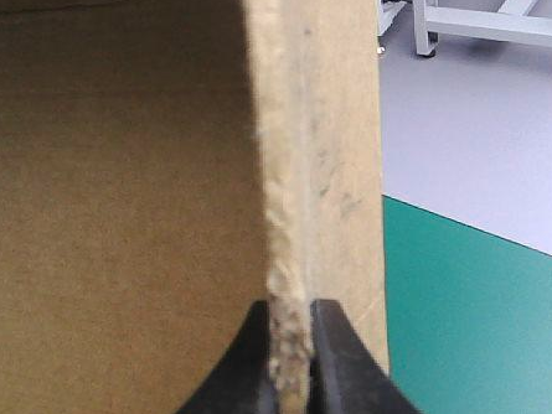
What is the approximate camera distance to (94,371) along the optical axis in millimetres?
243

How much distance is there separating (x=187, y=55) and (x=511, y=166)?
2065 mm

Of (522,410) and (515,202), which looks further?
(515,202)

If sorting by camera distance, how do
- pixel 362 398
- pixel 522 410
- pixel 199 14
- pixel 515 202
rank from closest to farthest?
pixel 362 398, pixel 199 14, pixel 522 410, pixel 515 202

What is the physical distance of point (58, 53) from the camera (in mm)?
223

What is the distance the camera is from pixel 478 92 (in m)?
2.404

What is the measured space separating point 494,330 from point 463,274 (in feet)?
0.231

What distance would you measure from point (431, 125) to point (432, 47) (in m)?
0.491

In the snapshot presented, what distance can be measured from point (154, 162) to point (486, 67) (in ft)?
8.288

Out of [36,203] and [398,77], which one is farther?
[398,77]

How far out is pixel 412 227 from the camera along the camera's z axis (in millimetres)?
694

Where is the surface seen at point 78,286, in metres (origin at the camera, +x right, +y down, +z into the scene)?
(-0.076, 0.031, 0.239)

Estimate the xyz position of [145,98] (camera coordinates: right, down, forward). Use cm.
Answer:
(-4.5, -3.8, 21.3)

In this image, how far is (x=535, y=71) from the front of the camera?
242.2cm

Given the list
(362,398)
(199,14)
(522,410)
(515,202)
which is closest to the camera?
(362,398)

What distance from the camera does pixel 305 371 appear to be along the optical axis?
0.095 m

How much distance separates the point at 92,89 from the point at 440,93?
7.812 ft

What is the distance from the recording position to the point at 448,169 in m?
2.159

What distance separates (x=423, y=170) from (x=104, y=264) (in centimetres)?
204.7

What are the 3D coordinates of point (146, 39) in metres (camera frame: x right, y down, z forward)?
(-0.044, -0.057, 0.208)

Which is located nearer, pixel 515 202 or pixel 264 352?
pixel 264 352

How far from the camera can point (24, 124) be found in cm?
23.6

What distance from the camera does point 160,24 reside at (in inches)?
8.05
